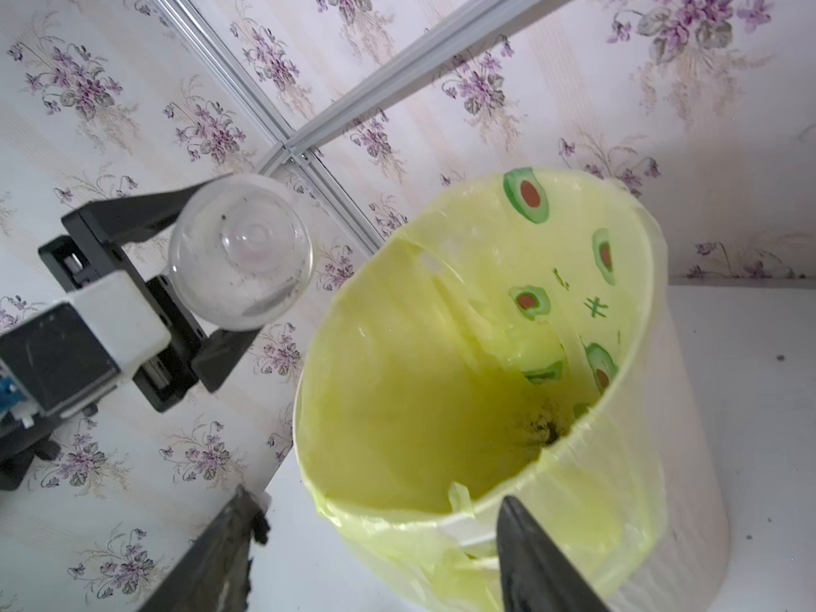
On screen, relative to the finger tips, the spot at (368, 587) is lower.
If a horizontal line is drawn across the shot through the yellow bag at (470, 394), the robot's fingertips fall below it.
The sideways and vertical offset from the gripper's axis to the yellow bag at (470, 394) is 10.6 centimetres to the right and 19.7 centimetres down.
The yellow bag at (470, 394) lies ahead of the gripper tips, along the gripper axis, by 28.0 centimetres.
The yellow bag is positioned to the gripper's right.
